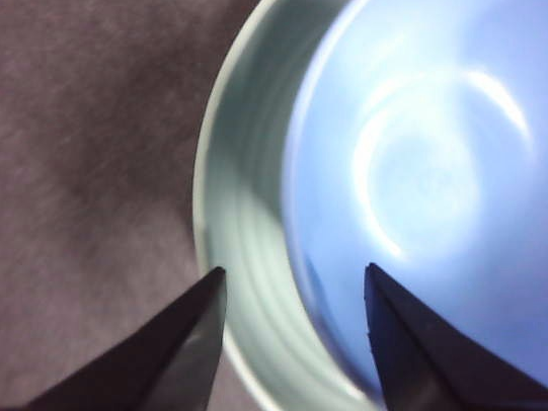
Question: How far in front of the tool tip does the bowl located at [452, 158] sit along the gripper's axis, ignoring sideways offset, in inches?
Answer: Around 2.2 in to go.

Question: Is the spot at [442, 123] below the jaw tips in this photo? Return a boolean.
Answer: False.

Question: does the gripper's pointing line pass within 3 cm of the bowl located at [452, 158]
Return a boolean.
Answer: False

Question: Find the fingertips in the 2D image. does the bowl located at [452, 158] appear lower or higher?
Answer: In the 2D image, the bowl located at [452, 158] appears higher than the fingertips.

